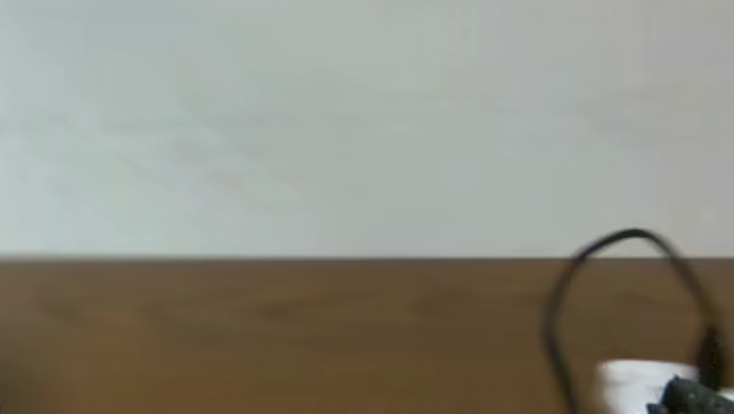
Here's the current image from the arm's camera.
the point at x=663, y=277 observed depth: 22.4 inches
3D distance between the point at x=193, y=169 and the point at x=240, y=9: 6.2 inches
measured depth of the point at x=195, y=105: 24.0 inches
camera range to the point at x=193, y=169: 24.8 inches
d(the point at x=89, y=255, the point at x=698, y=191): 23.0 inches
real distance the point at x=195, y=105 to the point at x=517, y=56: 11.4 inches
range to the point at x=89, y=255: 26.5 inches
